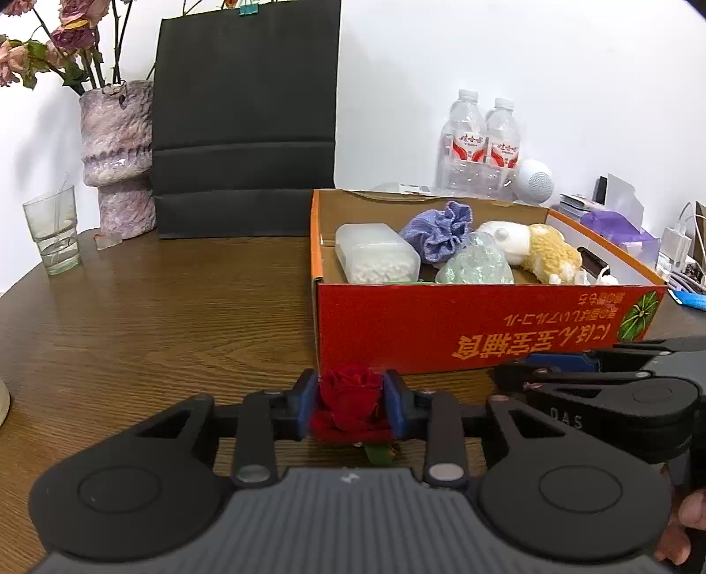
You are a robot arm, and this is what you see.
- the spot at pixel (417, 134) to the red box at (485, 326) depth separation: 291 mm.
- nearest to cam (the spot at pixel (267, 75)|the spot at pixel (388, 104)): The spot at pixel (267, 75).
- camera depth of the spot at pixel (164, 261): 347 mm.
